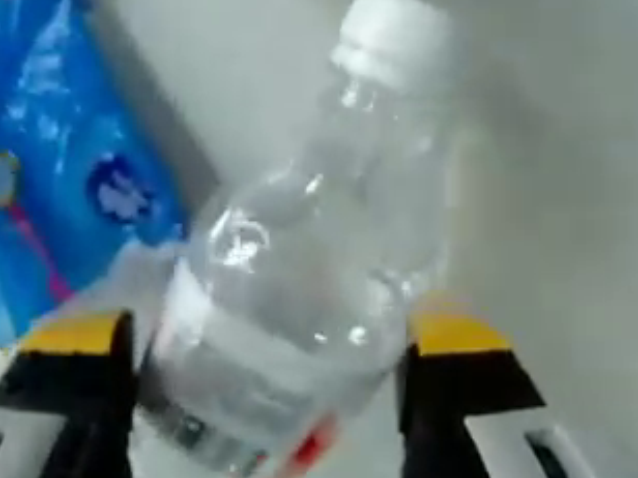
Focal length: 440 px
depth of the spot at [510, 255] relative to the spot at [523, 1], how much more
1.0 in

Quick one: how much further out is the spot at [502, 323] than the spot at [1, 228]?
1.6 in

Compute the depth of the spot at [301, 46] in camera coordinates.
4.6 in

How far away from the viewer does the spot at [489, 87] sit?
4.5 in

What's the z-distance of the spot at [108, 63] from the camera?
4.8 in

